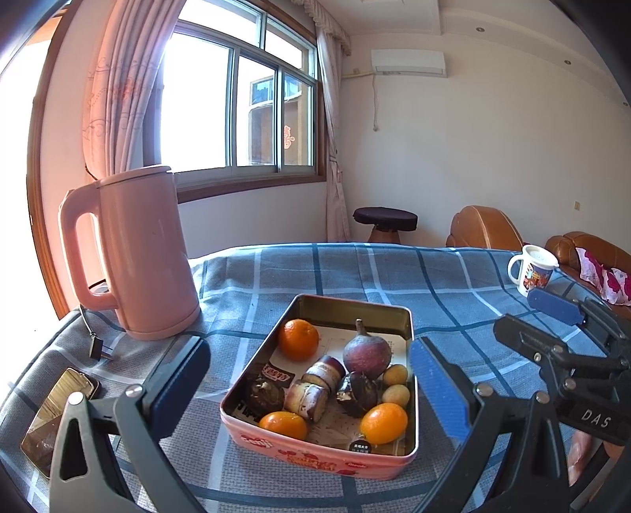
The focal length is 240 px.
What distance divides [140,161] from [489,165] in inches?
108.54

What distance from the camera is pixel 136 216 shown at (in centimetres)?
23.6

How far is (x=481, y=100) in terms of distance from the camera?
58.78 inches

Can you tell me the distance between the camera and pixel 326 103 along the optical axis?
1932mm

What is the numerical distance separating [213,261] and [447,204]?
2418mm

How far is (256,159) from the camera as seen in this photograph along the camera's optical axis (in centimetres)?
158.1

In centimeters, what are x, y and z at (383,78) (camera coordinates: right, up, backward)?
(80.6, 204.9, -187.9)

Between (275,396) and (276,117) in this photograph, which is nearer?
(275,396)

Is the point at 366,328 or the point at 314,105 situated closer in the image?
the point at 366,328

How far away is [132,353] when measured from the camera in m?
0.24

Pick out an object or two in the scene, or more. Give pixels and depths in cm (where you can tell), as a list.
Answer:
- pink kettle (138, 256): 25.2 cm
- phone (55, 418)
- purple round fruit (367, 351): 21.9 cm
- pink tin tray (316, 453): 12.8 cm

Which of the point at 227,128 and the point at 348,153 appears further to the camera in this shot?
the point at 348,153

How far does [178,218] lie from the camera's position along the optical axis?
0.30 meters

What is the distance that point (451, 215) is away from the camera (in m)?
2.13

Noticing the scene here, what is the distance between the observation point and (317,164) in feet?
7.28

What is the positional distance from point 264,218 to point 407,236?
1598 millimetres

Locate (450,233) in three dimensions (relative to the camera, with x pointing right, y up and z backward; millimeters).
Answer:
(1352, 348, -1987)

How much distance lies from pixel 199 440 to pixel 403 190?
2590 mm
